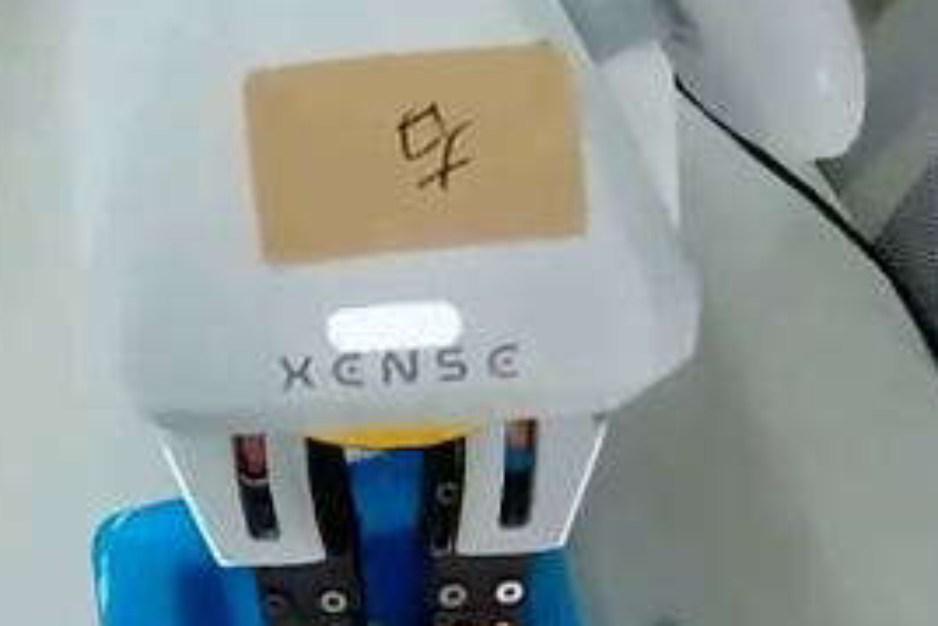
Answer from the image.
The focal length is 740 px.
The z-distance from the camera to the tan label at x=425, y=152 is 5.3 centimeters.
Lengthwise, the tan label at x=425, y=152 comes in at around 2.5 centimeters.
